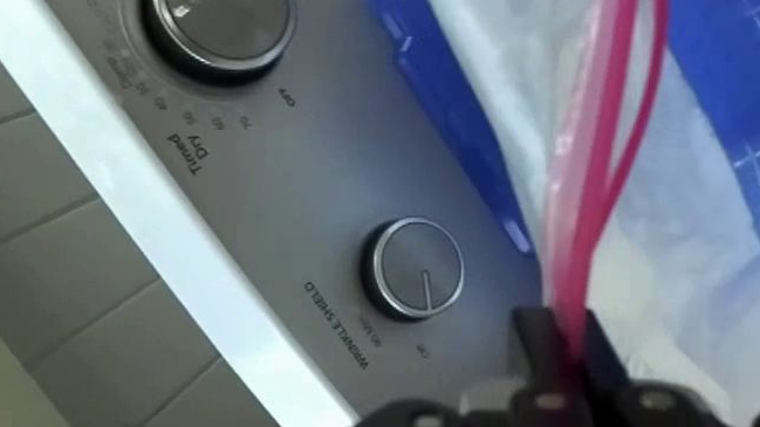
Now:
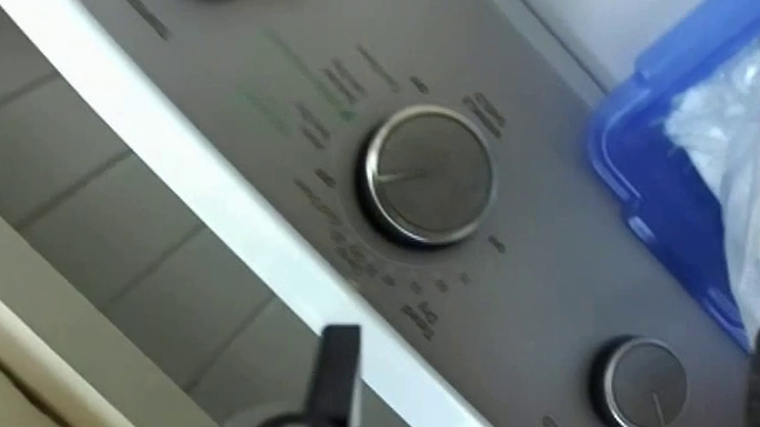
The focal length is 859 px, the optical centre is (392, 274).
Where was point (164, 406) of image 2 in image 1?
out of view
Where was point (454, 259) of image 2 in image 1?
[238, 100]
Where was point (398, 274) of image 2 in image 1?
[172, 99]
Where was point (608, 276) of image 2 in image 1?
[397, 160]
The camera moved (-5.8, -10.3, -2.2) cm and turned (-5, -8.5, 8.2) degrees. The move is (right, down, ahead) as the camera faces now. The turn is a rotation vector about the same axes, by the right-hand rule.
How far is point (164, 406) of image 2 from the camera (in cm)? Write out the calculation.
Match in image 1: out of view, so can't triangulate
Depth by eye ≈ 56.4 cm
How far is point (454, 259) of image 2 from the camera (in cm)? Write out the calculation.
Match in image 1: (238, 100)
Lens distortion: small
Corrected for the turn = (238, 100) rotated by (5, 8.5, -8.2) degrees = (336, 39)
Disparity in y = 39 - 259 = -220 px
Pixels from centre = 39 - 274 = -235 px
Depth = (focal length × move down - pixels from centre × move ahead) / disparity = (859 × (-10.3) - (-235) × (-2.2)) / (-220) = (-8847.7 - 517) / (-220) = -9364.7 / (-220) = 42.6 cm
